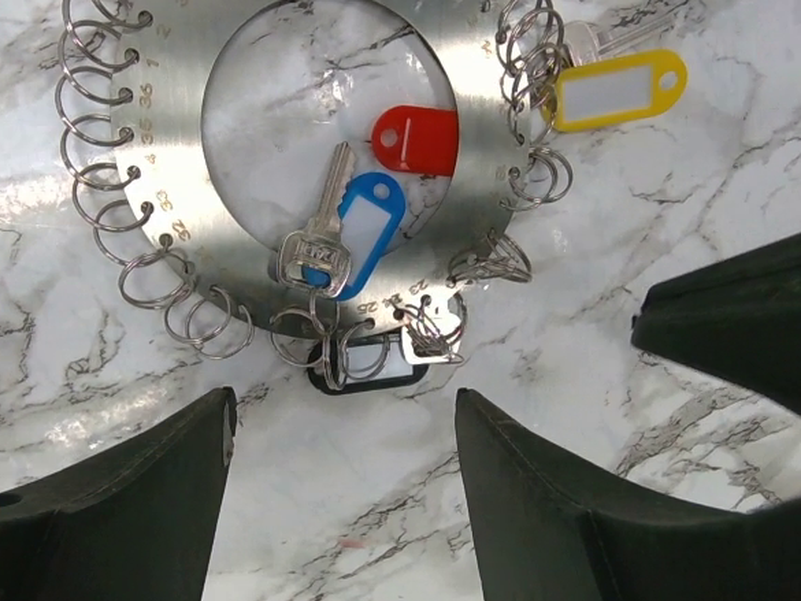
If I crop a thin strip at a time from the left side, which of the yellow tag @ x=631, y=88 or the red tag @ x=415, y=140 stays in the picture longer?
[1] the red tag [2] the yellow tag
[2] the yellow tag
With left and right reversed by mistake, which of the red tag @ x=415, y=140 or the silver key @ x=592, y=44 would be picked as 'the one on the right'?
[1] the silver key [2] the red tag
[2] the red tag
Pushing a blind up over this picture from the bottom, which disappears first: the silver key @ x=592, y=44 or the red tag @ x=415, y=140?
[1] the red tag [2] the silver key
[1] the red tag
Is there more horizontal room between the silver key @ x=592, y=44 and the right edge of the photo than between it and the left edge?
[1] no [2] yes
[1] no
